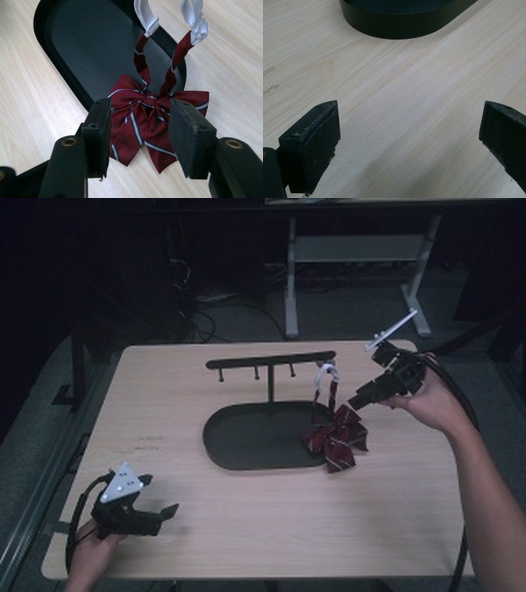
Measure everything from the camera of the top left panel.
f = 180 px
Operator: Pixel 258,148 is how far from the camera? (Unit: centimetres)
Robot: Around 23 cm
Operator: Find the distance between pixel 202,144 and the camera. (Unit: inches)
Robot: Around 3 in
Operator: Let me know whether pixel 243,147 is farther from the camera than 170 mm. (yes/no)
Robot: No
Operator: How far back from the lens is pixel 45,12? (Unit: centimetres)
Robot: Around 32 cm
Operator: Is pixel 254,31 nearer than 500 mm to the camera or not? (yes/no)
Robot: Yes
